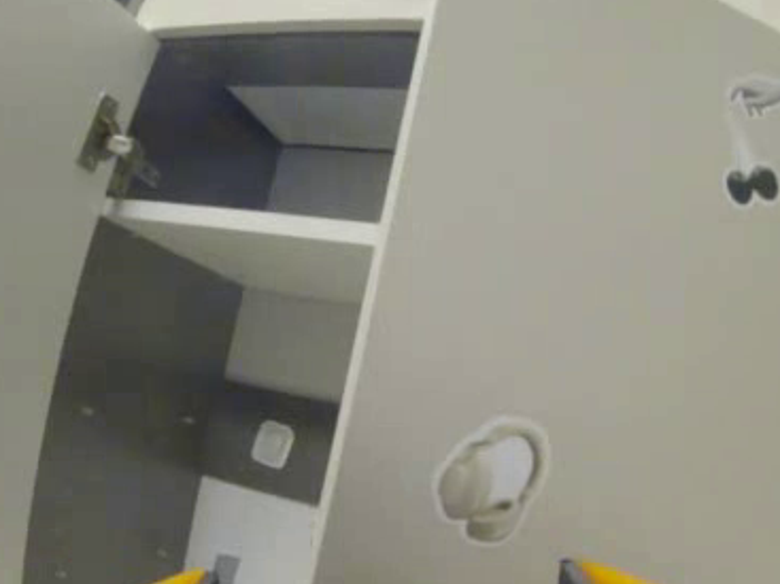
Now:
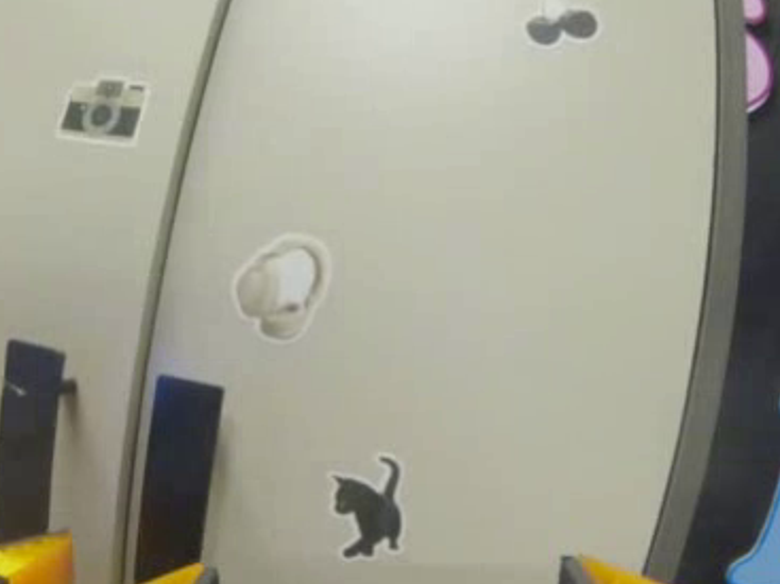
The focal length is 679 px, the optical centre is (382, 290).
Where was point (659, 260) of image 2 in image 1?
out of view
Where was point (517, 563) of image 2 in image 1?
out of view
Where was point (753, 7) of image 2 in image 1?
out of view
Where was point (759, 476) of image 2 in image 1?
out of view
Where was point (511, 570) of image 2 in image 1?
out of view
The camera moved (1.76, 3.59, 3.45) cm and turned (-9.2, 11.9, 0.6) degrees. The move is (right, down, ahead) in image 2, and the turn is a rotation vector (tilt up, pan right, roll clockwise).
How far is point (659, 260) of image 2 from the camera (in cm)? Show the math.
Same point in image 1: out of view, so can't triangulate
Depth by eye: about 29.8 cm
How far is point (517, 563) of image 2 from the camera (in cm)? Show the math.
Same point in image 1: out of view, so can't triangulate
Depth by eye: about 29.5 cm
